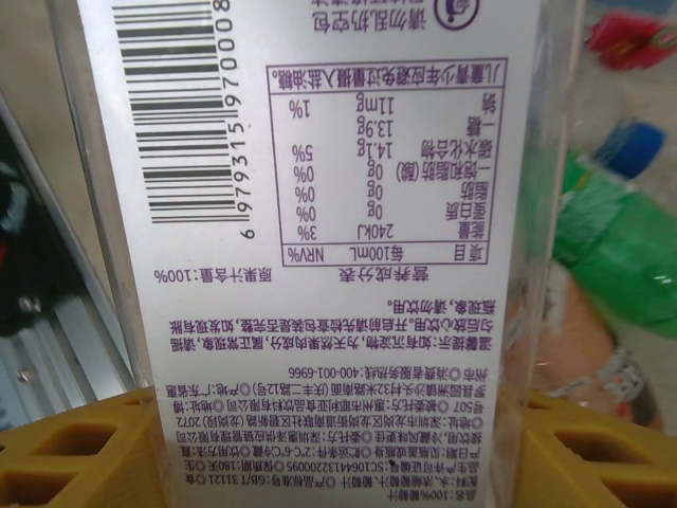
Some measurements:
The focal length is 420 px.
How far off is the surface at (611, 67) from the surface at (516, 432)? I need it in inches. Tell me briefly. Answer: 11.3 in
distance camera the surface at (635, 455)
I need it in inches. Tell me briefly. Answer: Around 2.6 in.
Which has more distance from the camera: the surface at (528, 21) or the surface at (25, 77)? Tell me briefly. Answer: The surface at (25, 77) lies farther out.
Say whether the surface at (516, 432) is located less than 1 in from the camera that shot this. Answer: No
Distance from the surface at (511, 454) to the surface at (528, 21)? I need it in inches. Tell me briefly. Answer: roughly 2.6 in
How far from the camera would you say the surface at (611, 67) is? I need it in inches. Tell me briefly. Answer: 10.5 in or so.
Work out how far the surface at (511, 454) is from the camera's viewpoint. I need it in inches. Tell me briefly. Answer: I'd say 2.8 in.
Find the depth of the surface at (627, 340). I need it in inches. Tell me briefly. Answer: I'd estimate 9.8 in.
